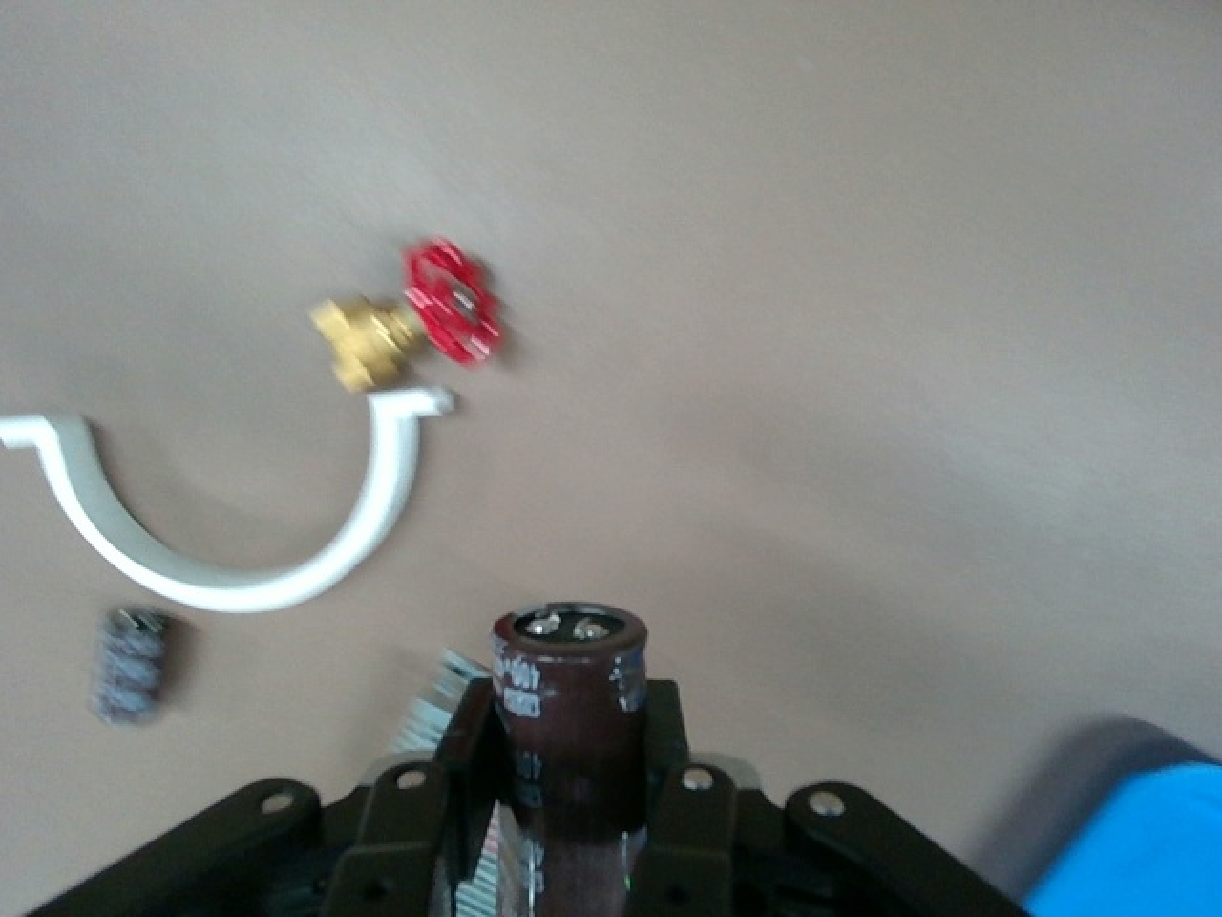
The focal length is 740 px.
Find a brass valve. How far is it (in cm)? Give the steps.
Location: (371, 335)
Opposite edges: (358, 299), (392, 382)
Apparent span = sqrt((392 - 358)^2 + (382 - 299)^2) = 90 px
Real span: about 3.7 cm
Depth = focal length * real span / apparent span = 740 * 3.7 / 90 = 30.4 cm
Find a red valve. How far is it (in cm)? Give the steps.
Location: (451, 300)
Opposite edges: (424, 243), (482, 360)
Apparent span = sqrt((482 - 424)^2 + (360 - 243)^2) = 131 px
Real span: about 5.0 cm
Depth = focal length * real span / apparent span = 740 * 5.0 / 131 = 28.2 cm
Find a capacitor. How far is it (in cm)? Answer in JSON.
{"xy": [566, 658], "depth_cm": 12.7}
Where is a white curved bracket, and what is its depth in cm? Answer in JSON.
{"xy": [62, 438], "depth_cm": 32.8}
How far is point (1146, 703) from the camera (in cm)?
34.9
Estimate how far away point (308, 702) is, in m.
0.368
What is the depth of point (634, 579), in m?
0.348
